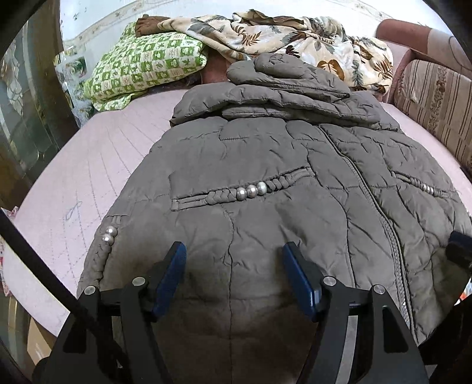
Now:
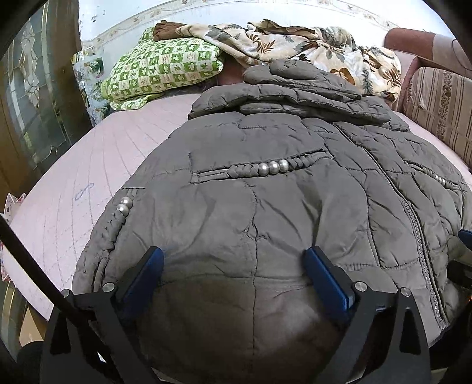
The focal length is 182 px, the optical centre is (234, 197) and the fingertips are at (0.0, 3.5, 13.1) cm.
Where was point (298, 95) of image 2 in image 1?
[282, 97]
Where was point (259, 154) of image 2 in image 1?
[237, 176]
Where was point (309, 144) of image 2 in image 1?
[290, 162]
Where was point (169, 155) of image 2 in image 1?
[150, 176]
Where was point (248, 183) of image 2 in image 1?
[226, 210]
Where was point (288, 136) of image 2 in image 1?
[269, 150]
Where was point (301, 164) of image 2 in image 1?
[279, 187]
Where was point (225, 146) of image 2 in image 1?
[205, 166]
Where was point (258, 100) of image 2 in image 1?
[240, 104]
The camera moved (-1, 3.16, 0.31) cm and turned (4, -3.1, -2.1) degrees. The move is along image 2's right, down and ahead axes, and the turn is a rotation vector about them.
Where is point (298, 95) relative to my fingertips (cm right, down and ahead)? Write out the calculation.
Same point in image 1: (282, 97)
Lens distortion: too large to triangulate
Depth by eye ≈ 25.7 cm
Right of the camera ≈ 10.6 cm
Down from the camera ≈ -17.1 cm
Offset = (right, down, depth) − fingertips = (10.6, -17.1, 25.7) − (0.0, 3.5, 13.1) = (10.6, -20.6, 12.6) cm
Would the fingertips close on that exact spot? no
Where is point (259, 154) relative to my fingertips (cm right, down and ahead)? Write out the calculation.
Same point in image 1: (237, 176)
Lens distortion: small
Corrected for the turn = (237, 176) rotated by (-4, 3.1, 2.1) degrees = (247, 189)
Shift in y = 189 − 154 = 35 px
Pixels from centre = 189 − 197 = -8 px
Depth = (focal length × move down − pixels from centre × move ahead) / shift = (182 × 3.16 − (-8) × 0.31) / 35 = (575.12 − (-2.48)) / 35 = 577.6 / 35 = 16.5 cm
Right of the camera = (x − centre x) × depth / focal length = (259 − 234) × 16.5 / 182 = 2.3 cm
Down from the camera = (y − centre y) × depth / focal length = (154 − 197) × 16.5 / 182 = -3.9 cm
Offset = (right, down, depth) − fingertips = (2.3, -3.9, 16.5) − (0.0, 3.5, 13.1) = (2.3, -7.4, 3.4) cm
Would the fingertips close on that exact spot? no
